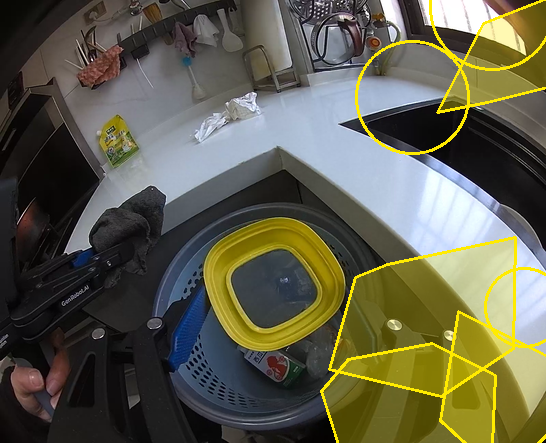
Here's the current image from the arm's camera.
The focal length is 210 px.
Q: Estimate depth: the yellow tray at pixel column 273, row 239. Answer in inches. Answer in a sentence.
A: I'd estimate 5.3 inches.
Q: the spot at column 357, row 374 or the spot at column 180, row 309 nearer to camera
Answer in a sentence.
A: That would be the spot at column 180, row 309.
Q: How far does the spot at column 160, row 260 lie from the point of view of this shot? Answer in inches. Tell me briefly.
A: Maybe 11.3 inches.
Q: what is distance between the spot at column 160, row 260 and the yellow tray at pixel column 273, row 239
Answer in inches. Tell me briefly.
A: Straight line: 9.3 inches.
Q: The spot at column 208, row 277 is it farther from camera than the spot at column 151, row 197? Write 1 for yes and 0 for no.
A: 0
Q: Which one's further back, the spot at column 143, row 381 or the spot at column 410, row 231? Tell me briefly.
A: Farther: the spot at column 410, row 231
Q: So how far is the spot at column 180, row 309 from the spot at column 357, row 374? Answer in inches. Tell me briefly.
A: Approximately 5.5 inches.
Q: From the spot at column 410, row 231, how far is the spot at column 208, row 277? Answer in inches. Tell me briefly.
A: approx 5.2 inches
